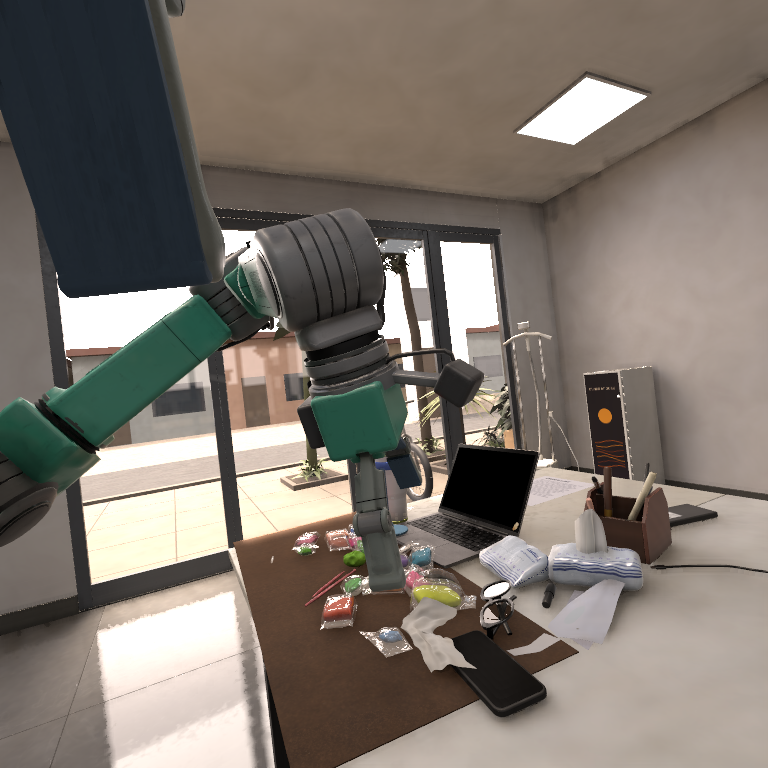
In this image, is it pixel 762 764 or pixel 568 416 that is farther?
pixel 568 416

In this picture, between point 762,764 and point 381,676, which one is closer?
point 762,764

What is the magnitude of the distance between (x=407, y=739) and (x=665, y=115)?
3.946m

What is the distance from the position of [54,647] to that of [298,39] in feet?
10.596

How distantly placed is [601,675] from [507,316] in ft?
12.599

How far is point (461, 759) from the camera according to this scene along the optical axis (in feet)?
1.466

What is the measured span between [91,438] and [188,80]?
96.34 inches

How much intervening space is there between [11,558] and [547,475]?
290.9 cm

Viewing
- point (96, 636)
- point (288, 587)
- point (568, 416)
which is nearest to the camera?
point (288, 587)

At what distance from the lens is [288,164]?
3131 mm

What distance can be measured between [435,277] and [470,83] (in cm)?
152.9

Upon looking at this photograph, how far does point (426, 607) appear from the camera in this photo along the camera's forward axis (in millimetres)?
727

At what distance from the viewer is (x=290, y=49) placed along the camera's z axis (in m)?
2.092

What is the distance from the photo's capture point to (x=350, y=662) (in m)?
0.623

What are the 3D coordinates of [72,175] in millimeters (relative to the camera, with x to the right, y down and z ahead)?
(-43, -29, 60)

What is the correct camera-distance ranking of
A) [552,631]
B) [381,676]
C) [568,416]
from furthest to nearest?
[568,416] > [552,631] > [381,676]

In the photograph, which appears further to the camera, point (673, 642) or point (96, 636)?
point (96, 636)

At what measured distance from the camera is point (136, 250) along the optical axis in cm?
6.4

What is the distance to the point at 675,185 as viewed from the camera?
3287 millimetres

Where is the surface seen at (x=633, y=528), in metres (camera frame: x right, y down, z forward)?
(0.478, 0.277, 0.832)

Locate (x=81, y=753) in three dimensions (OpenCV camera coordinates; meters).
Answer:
(-1.039, 1.269, 1.490)

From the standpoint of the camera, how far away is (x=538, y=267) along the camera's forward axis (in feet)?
14.288

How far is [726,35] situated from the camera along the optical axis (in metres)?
2.329
